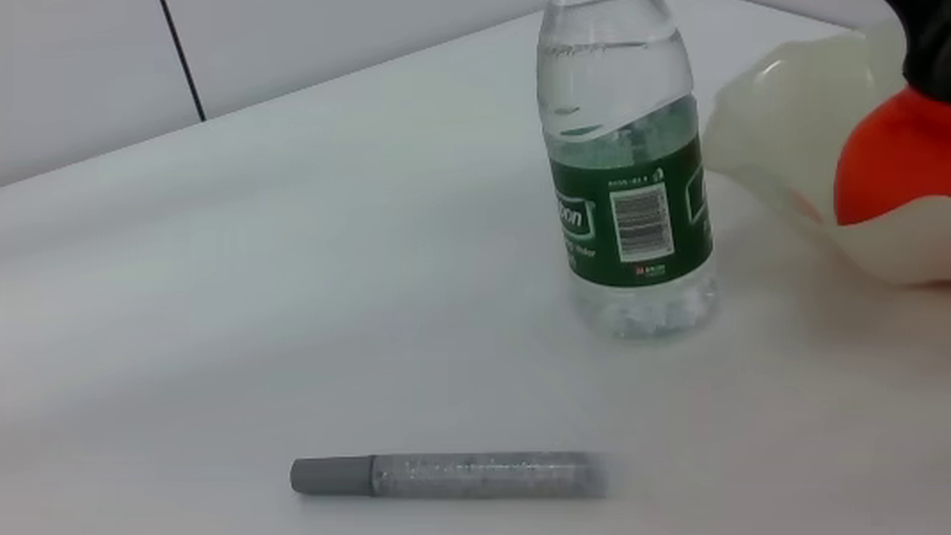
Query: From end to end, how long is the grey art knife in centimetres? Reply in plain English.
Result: Around 11.4 cm, longest side.
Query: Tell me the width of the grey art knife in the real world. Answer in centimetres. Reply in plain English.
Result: It's about 1.5 cm across.
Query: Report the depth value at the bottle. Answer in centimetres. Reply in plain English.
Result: 40.9 cm or so.
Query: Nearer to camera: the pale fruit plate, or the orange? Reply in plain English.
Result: The orange is closest.
